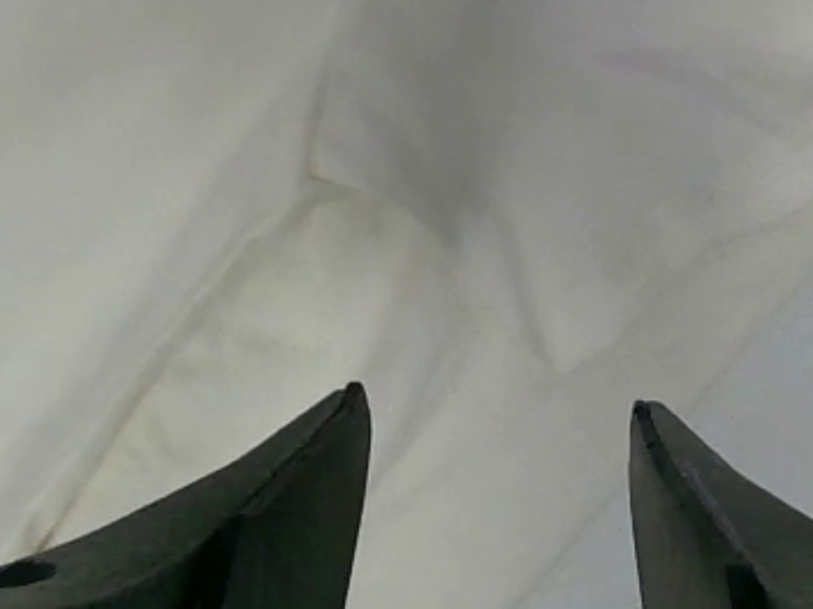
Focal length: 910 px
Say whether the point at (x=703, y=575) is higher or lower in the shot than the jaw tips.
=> Lower
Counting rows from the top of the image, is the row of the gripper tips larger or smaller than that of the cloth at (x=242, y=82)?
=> Larger
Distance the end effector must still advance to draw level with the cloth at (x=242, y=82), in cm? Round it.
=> 10cm
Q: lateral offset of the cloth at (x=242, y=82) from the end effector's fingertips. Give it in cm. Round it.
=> Left: 7cm
